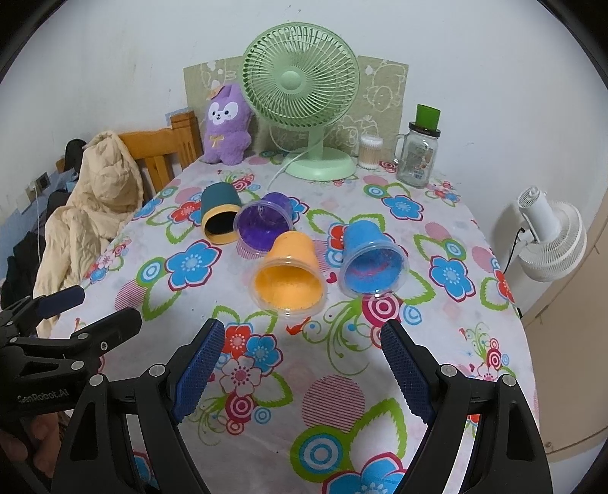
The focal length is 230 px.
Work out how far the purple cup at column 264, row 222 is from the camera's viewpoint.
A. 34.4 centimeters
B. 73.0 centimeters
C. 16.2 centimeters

A

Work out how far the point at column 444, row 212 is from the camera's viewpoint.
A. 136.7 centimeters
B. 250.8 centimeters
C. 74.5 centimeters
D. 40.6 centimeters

D

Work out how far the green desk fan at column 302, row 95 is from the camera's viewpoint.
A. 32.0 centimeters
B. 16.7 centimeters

A

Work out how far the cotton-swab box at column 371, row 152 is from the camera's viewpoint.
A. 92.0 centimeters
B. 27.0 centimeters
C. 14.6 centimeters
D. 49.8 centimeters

D

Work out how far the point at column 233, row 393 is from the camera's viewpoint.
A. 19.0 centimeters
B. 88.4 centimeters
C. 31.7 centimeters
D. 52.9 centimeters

A

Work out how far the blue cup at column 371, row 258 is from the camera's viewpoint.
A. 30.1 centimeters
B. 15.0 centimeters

A

